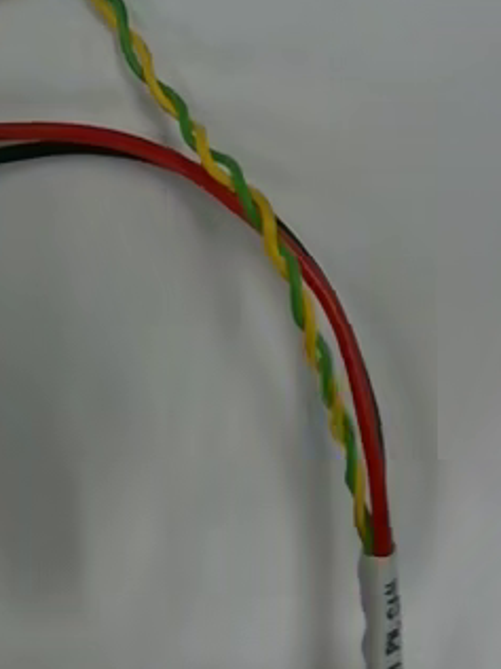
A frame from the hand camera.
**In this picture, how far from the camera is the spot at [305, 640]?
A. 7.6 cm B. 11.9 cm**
B. 11.9 cm

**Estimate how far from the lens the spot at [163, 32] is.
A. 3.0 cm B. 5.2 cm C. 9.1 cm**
C. 9.1 cm

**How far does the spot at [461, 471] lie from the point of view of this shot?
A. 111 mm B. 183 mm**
A. 111 mm

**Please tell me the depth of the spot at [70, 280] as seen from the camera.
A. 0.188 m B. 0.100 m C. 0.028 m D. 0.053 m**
B. 0.100 m

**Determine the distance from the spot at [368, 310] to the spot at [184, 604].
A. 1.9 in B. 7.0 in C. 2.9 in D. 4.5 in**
A. 1.9 in

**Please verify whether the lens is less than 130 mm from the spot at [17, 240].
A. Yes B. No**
A. Yes

